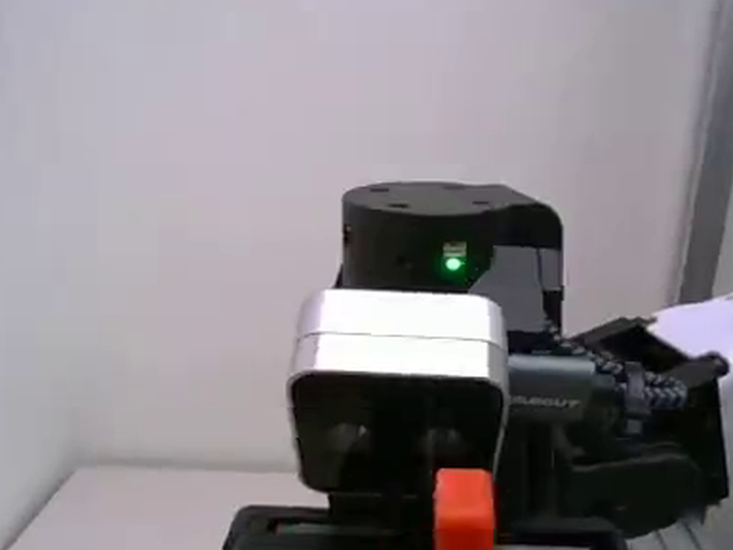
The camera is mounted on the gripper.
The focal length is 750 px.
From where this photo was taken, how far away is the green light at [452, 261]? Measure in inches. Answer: 9
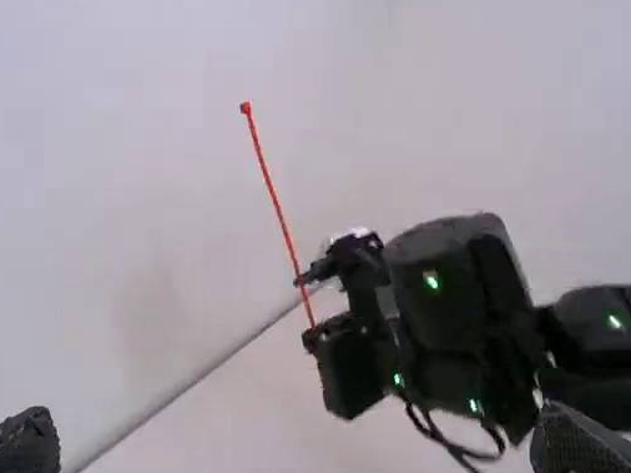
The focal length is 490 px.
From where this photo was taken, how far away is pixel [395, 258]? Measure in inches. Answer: 11
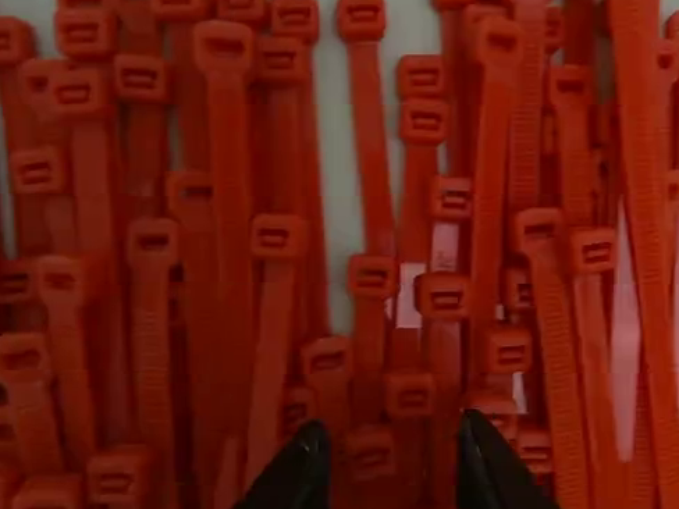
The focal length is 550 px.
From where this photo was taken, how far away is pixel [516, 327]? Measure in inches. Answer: 4
